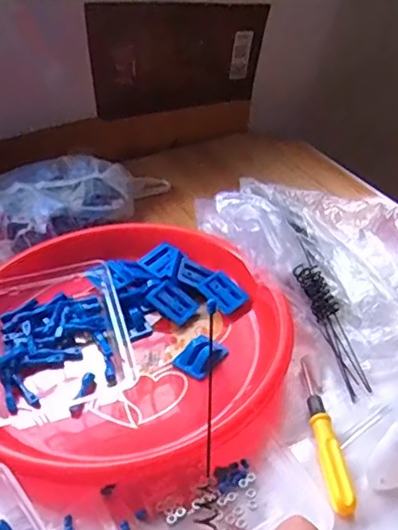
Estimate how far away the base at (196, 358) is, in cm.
51.2
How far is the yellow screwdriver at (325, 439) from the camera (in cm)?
45.9
